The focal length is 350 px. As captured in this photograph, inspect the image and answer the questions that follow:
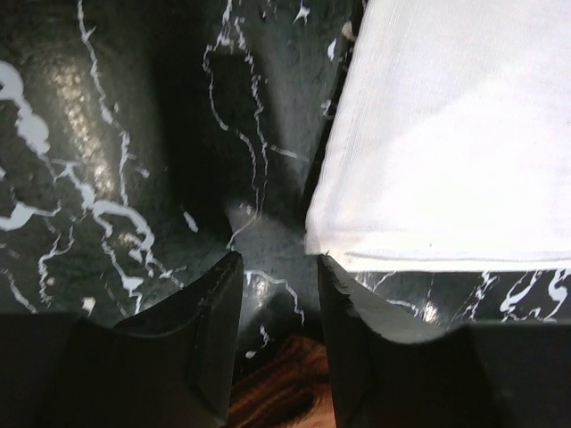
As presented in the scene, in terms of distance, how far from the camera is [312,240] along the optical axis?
0.541 feet

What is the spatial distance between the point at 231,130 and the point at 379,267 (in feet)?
0.35

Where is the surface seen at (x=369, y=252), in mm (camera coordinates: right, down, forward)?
(43, 18, 179)

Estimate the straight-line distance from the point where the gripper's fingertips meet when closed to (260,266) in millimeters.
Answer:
20

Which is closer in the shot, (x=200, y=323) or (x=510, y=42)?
(x=200, y=323)

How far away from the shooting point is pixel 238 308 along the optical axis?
132 mm

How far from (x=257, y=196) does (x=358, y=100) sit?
0.06 meters

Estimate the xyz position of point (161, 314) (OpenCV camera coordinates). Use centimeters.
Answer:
(-2.9, 2.3, 8.1)

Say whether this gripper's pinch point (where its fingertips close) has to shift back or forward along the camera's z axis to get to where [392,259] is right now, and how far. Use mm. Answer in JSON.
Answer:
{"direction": "forward", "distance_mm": 37}

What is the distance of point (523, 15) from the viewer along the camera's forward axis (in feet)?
0.44

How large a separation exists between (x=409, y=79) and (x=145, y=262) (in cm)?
13.1

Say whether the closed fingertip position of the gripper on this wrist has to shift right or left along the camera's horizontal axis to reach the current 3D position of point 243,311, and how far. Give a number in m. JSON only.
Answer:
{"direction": "left", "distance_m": 0.021}

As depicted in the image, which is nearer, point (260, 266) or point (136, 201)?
point (136, 201)

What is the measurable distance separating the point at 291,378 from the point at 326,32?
162 mm

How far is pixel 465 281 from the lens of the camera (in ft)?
0.72

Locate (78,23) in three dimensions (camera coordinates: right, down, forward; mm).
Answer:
(-61, -57, 101)

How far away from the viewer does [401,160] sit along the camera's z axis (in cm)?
15.5

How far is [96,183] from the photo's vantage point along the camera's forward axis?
125mm

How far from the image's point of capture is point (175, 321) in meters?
0.08

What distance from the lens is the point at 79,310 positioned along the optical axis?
151 mm

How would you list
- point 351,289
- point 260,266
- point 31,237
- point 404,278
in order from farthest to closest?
1. point 404,278
2. point 260,266
3. point 31,237
4. point 351,289

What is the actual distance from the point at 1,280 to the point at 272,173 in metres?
0.11

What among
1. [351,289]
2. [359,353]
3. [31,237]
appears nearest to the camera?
[359,353]

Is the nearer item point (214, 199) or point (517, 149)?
point (214, 199)

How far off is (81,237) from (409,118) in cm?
14.1

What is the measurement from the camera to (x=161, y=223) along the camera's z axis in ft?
0.46

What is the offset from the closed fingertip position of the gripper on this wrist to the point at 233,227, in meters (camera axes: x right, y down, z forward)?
(-0.021, -0.015, 0.002)
